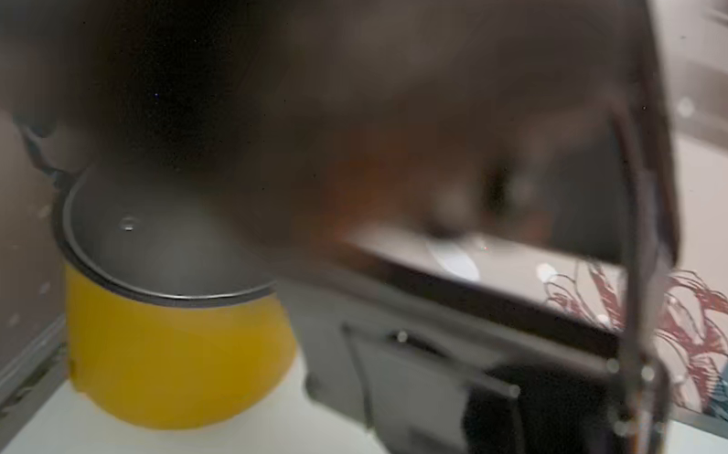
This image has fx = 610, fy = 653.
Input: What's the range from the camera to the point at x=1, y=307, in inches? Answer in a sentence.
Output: The range from the camera to the point at x=1, y=307 is 20.2 in.
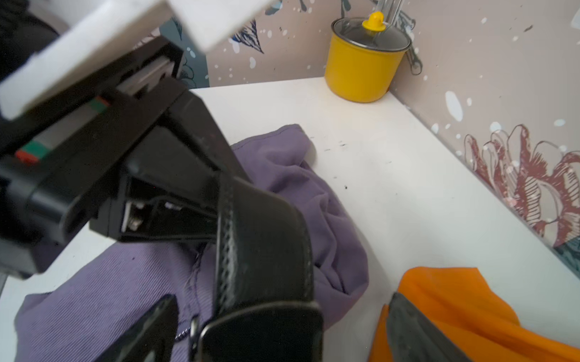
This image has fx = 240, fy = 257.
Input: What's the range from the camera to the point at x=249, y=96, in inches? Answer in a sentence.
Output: The range from the camera to the point at x=249, y=96 is 20.7 in.
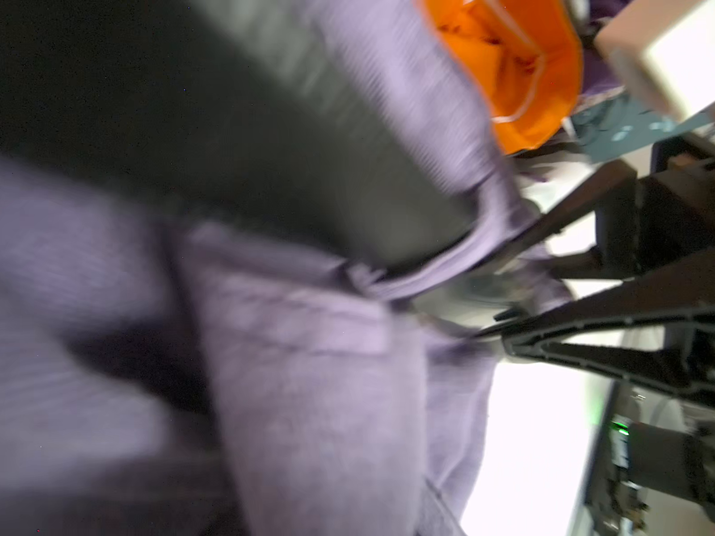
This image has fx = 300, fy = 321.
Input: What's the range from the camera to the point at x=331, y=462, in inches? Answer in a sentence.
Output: The range from the camera to the point at x=331, y=462 is 3.0 in.
